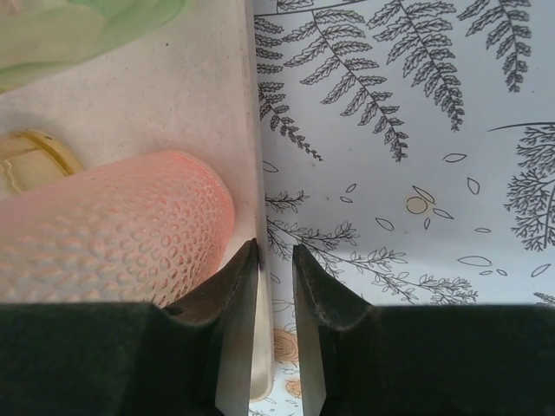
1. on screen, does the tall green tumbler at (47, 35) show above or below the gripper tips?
Above.
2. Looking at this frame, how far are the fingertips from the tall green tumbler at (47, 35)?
124 mm.
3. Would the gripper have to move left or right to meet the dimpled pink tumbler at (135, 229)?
Left.
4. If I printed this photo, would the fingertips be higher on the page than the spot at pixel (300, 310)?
Yes.
